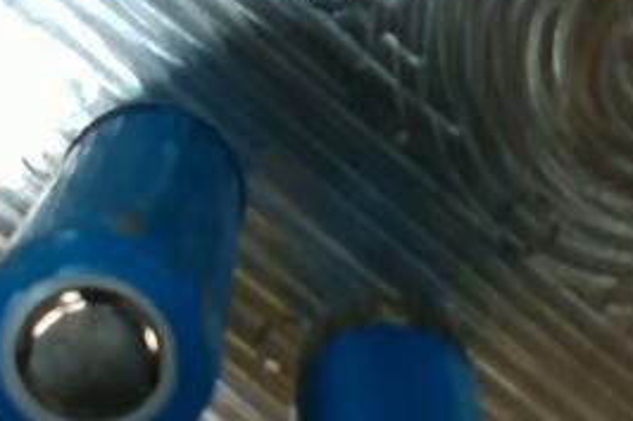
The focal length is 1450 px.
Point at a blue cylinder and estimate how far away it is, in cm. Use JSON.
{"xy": [98, 324], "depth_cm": 10.2}
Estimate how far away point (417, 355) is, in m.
0.14
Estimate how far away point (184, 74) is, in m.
0.14
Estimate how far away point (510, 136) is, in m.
0.14
